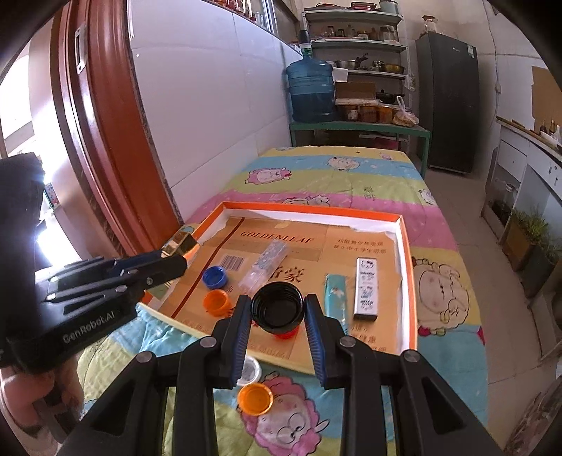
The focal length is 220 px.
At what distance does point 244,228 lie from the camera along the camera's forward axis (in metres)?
0.356

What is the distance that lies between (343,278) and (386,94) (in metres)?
2.309

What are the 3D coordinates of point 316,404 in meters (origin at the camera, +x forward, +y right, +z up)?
(0.147, 0.032, -0.138)

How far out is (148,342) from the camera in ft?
0.687

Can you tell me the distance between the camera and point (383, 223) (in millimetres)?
294

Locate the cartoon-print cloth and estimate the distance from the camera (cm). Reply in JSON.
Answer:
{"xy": [351, 175], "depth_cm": 47.2}

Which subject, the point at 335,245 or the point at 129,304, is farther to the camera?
the point at 335,245

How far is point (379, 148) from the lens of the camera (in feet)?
5.071

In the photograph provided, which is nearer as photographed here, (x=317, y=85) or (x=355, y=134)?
(x=317, y=85)

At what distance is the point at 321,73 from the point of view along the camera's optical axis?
881 mm

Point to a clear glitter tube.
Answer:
(265, 266)

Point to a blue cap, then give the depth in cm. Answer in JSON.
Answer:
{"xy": [215, 276], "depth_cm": 27.2}

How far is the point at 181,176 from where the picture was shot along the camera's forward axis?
396mm

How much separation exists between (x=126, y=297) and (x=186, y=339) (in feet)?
0.491

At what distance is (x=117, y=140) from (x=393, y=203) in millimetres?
497

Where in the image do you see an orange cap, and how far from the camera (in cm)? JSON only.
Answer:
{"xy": [255, 399], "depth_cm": 15.5}

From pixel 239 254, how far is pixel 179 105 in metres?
0.339

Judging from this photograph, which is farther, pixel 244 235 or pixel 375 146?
pixel 375 146

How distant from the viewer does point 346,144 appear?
1.673 meters

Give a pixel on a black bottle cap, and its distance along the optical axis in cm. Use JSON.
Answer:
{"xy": [278, 309], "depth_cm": 11.8}

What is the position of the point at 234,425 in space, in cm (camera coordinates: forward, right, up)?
(13.8, -4.0, -16.1)

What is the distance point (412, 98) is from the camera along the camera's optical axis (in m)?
1.483

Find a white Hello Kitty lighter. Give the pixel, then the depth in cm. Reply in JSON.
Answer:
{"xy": [366, 288], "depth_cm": 21.7}
